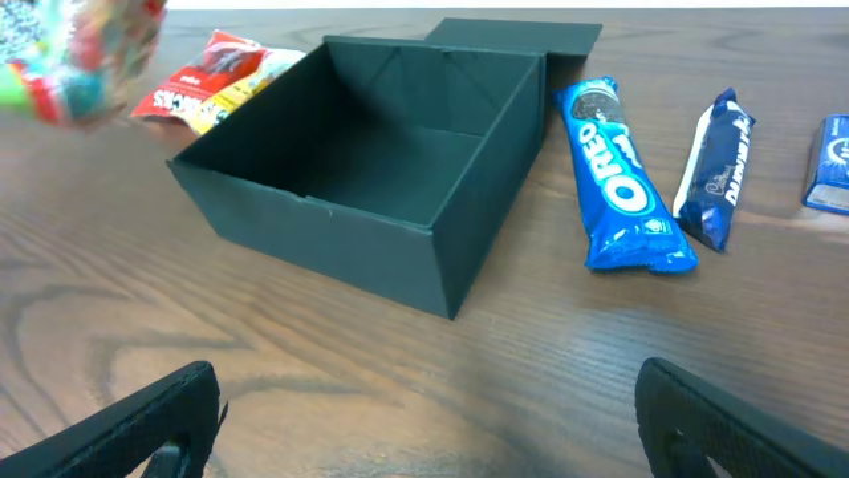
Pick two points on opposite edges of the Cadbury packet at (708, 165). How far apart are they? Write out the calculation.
Actual span ≈ 3.3 cm
Endpoints: (689, 160), (742, 175)
Span in the image = √((742 - 689)² + (175 - 160)²) = 55 px
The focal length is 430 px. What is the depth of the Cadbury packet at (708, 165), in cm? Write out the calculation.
Depth = focal length · actual span / span in the image = 430 · 3.3 / 55 = 25.8 cm
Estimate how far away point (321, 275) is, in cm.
29.9
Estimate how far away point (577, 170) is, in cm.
29.4
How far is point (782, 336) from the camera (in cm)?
22.0
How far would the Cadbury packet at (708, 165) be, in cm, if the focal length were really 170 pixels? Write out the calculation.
Depth = focal length · actual span / span in the image = 170 · 3.3 / 55 = 10.2 cm
